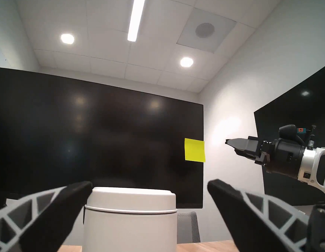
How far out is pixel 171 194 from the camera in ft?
0.994

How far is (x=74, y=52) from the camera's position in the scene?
108.34 inches

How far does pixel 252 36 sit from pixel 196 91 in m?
1.524

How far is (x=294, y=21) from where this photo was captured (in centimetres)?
159.3

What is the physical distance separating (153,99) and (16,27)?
2664mm

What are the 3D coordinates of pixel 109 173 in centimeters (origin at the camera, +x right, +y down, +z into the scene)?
(-14.5, 13.3, 48.7)

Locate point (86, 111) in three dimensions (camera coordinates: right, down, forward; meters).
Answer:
(-0.218, -0.043, 0.507)

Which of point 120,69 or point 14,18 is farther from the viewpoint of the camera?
point 120,69

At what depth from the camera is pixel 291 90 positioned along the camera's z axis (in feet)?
4.851

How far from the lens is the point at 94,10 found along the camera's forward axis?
2068 mm

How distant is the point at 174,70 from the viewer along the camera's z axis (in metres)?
3.101

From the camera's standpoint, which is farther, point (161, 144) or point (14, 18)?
point (14, 18)

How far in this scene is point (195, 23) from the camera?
224.1 centimetres

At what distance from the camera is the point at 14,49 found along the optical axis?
2.093 m

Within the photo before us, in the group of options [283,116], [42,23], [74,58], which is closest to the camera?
[283,116]

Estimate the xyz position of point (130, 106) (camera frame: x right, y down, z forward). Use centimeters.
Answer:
(-9.8, -6.2, 56.2)

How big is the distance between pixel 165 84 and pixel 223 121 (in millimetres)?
1355

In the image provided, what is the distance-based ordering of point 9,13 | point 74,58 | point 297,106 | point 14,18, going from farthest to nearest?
point 74,58
point 14,18
point 9,13
point 297,106

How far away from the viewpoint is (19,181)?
1.305ft

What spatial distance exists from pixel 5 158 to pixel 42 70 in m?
3.341

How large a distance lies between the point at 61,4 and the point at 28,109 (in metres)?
2.236

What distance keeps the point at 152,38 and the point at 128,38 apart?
34.8cm
